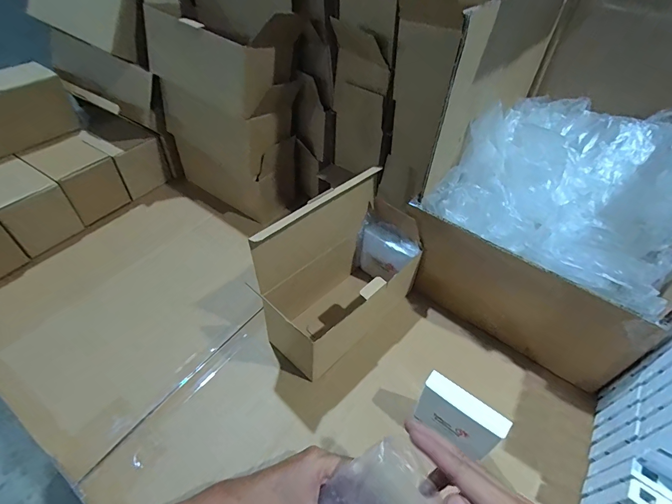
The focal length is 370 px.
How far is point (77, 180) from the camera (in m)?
0.612
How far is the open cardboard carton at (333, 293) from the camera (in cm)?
47.7
